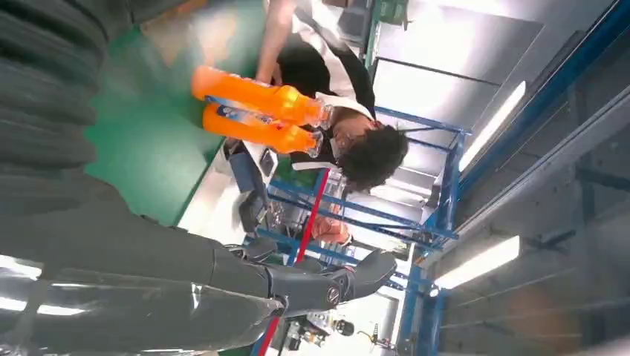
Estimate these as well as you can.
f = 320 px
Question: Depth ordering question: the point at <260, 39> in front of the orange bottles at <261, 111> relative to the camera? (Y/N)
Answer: N.

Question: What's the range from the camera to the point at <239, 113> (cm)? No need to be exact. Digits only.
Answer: 76

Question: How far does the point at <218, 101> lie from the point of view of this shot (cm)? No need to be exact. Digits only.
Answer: 69

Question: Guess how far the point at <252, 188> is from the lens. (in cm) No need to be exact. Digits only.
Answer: 120

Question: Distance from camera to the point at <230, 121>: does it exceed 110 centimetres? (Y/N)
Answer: N.

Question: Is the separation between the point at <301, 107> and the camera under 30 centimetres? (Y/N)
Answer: N.

